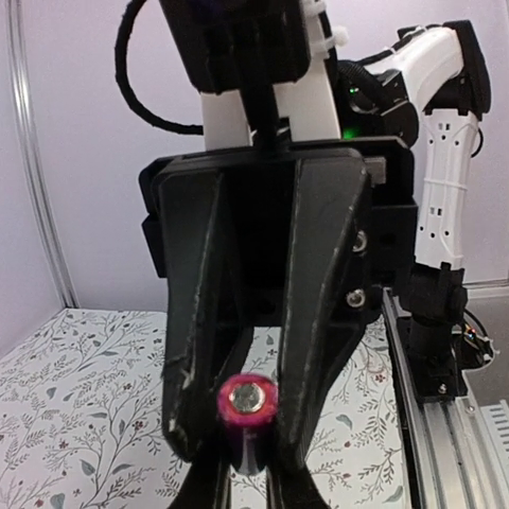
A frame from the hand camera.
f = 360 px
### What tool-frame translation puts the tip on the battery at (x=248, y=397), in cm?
right 0.0 centimeters; up 3.3 centimeters; back 1.5 centimeters

